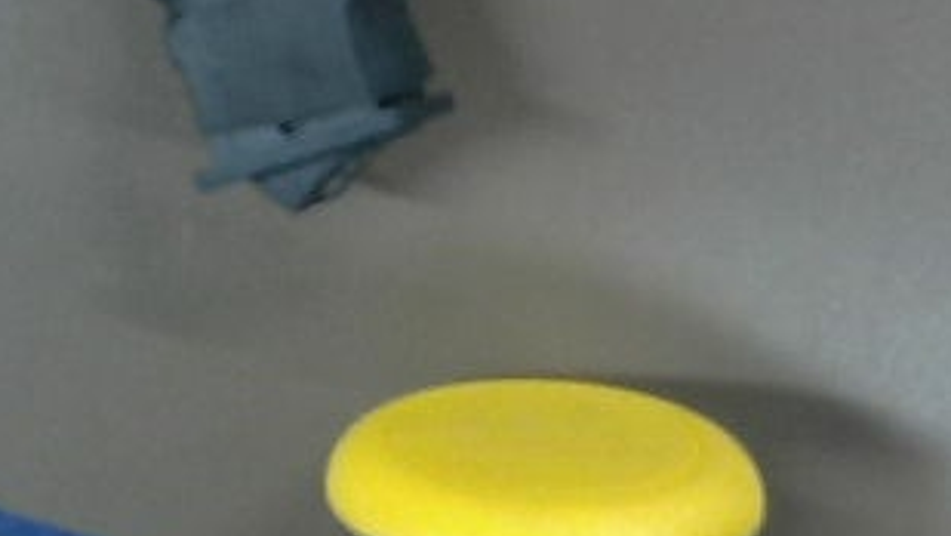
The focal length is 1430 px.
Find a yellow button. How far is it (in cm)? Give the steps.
Pixel: (540, 494)
Opposite edges: (327, 485), (760, 503)
Apparent size = √((760 - 327)² + (503 - 485)²) = 433 px
Real size ≈ 3.8 cm
Distance from the camera = focal length · real size / apparent size = 1430 · 3.8 / 433 = 12.5 cm
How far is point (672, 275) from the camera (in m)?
0.148
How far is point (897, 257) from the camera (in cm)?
14.9
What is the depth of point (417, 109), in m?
0.127
